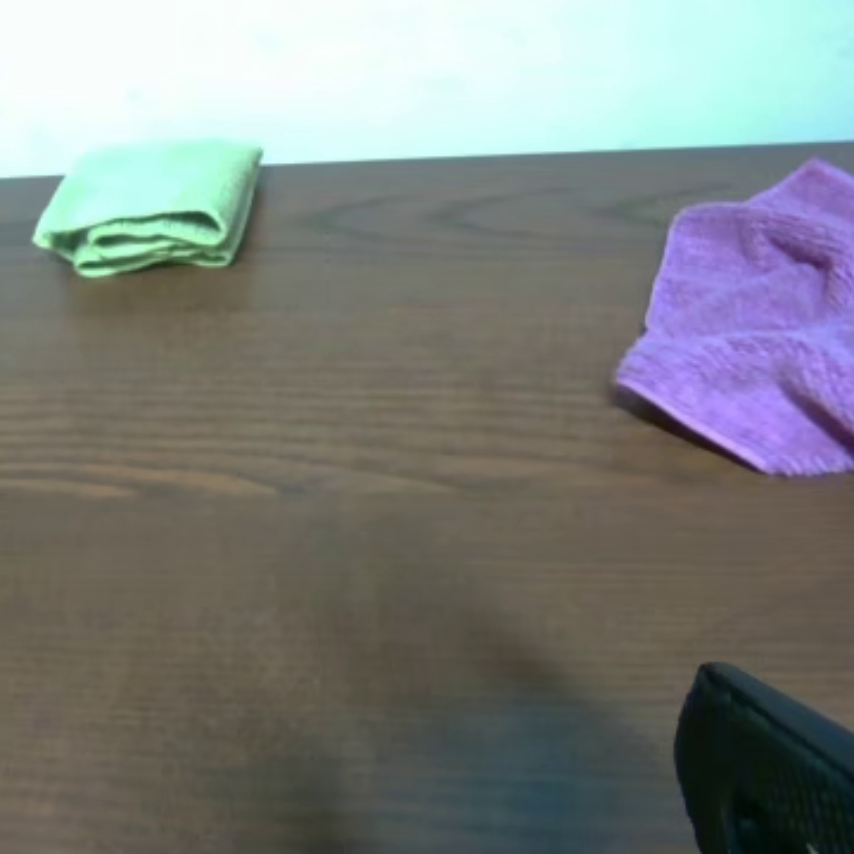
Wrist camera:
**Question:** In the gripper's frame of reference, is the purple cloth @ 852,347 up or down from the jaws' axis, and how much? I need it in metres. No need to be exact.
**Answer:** 0.05 m down

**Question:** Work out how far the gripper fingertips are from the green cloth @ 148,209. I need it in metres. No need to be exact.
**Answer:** 0.40 m

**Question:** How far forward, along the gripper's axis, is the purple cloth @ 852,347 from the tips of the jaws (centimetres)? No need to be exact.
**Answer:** 25 cm

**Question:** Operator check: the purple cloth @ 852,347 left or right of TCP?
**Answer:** Right

